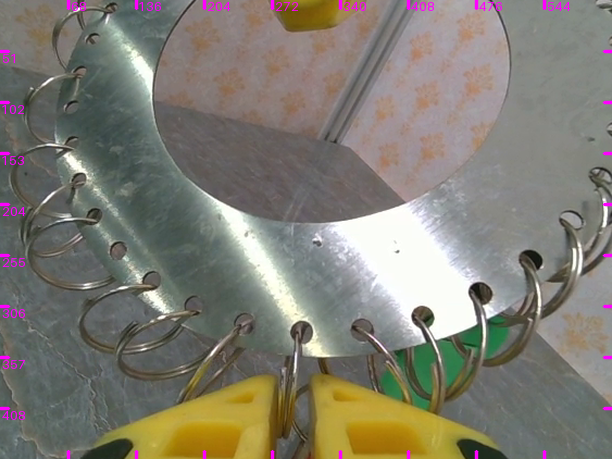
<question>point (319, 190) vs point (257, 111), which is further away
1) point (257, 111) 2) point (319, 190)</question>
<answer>1) point (257, 111)</answer>
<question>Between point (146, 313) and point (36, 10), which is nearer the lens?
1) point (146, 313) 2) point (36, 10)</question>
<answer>1) point (146, 313)</answer>
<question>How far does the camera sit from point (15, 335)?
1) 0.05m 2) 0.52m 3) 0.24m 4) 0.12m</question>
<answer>3) 0.24m</answer>
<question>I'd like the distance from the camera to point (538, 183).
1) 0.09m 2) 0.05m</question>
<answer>1) 0.09m</answer>
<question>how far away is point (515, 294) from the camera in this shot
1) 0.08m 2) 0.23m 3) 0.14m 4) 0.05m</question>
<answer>1) 0.08m</answer>
